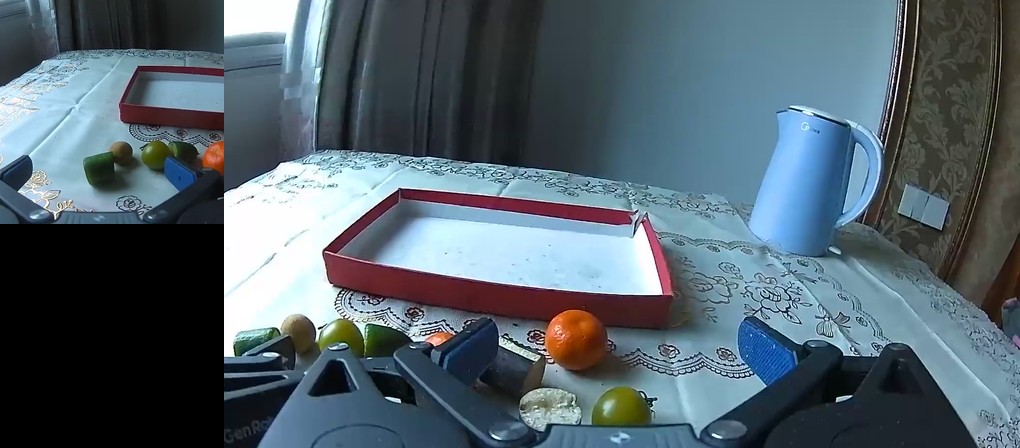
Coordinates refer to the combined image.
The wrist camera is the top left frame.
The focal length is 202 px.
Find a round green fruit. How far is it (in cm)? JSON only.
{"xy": [155, 154], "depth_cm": 21.9}
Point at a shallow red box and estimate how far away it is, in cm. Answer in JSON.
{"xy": [206, 118], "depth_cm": 26.5}
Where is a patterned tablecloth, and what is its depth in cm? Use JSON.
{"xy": [50, 112], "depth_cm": 37.9}
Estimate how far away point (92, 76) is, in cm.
51.8
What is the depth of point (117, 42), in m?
1.020
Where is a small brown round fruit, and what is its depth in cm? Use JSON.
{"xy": [122, 152], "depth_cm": 23.7}
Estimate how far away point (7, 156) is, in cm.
27.5
